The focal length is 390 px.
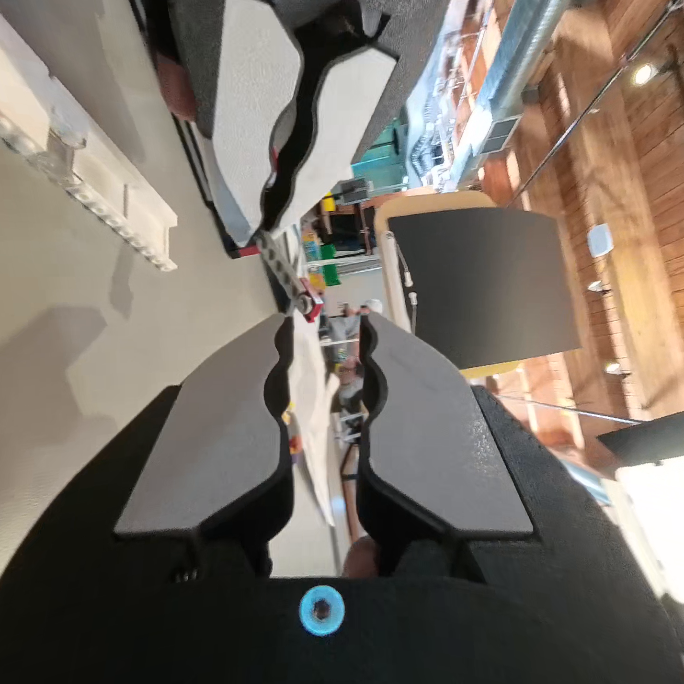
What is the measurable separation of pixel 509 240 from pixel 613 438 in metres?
0.400

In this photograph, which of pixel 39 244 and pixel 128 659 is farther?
pixel 39 244

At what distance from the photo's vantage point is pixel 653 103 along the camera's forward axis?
123.63 inches

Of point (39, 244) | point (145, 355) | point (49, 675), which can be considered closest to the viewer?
point (49, 675)

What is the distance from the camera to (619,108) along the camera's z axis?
3.419 m

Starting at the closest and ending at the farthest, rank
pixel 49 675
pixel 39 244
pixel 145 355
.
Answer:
pixel 49 675 < pixel 39 244 < pixel 145 355

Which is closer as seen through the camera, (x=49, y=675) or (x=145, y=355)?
(x=49, y=675)

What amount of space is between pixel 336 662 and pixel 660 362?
13.467ft

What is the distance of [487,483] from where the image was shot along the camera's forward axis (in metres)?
0.071

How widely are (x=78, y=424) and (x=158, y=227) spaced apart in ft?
0.369

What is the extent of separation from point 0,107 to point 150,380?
0.105 metres

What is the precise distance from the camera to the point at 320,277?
2.025m

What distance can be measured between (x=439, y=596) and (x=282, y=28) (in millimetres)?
148

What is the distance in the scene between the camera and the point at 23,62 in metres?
0.117

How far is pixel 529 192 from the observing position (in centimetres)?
466.3

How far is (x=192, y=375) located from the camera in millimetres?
96

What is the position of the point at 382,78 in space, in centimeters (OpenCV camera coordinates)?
(1.5, -9.7, 14.3)

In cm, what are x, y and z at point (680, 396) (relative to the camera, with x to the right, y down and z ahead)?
(272.0, 44.4, 318.8)

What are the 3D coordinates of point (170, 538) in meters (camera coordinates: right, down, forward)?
(-0.028, 0.032, 0.061)

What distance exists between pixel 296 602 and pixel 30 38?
19.2 centimetres

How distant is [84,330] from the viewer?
13.5 cm

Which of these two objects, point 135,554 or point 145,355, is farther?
point 145,355

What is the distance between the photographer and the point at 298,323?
1.612ft
